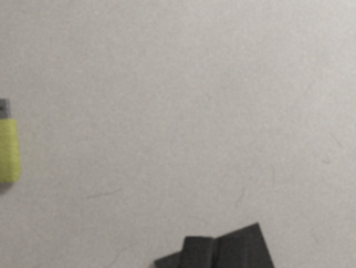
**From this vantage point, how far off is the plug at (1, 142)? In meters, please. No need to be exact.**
Close to 0.29 m.

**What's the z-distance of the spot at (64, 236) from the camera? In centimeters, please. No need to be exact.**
The camera is 29 cm from the spot at (64, 236).

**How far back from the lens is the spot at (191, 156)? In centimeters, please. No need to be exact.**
Estimated at 29 cm.

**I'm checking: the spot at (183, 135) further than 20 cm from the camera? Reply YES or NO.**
YES

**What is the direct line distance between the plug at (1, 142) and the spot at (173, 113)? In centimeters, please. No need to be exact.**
Somewhere around 10 cm.

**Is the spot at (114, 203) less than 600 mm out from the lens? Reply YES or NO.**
YES

